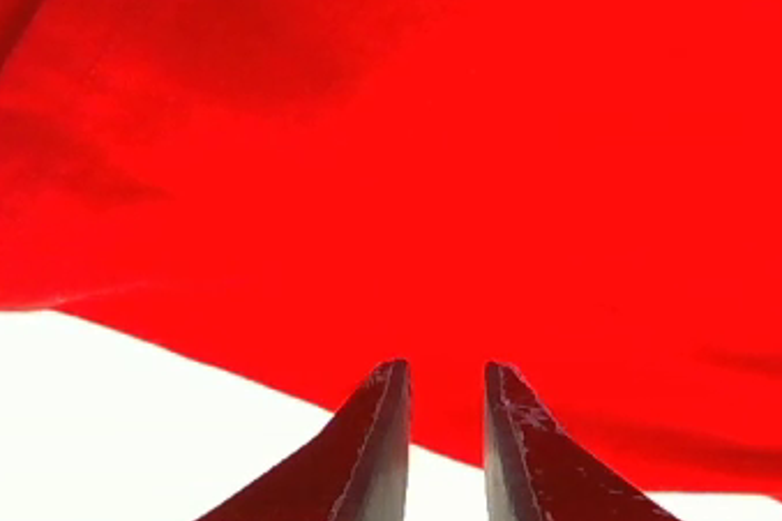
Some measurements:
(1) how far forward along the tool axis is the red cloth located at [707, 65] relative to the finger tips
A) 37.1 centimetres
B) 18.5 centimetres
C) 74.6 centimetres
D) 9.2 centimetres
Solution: D)
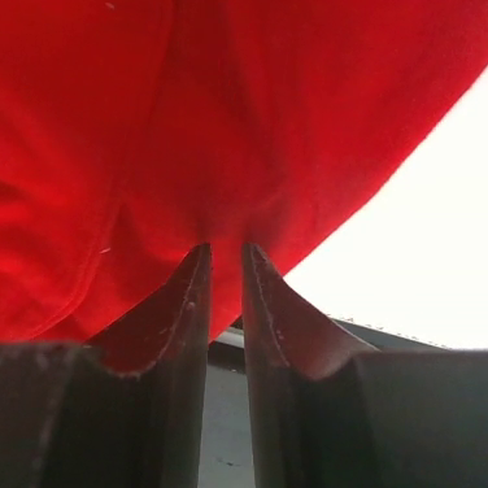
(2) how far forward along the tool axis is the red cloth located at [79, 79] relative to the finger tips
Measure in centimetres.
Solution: 1.8 centimetres
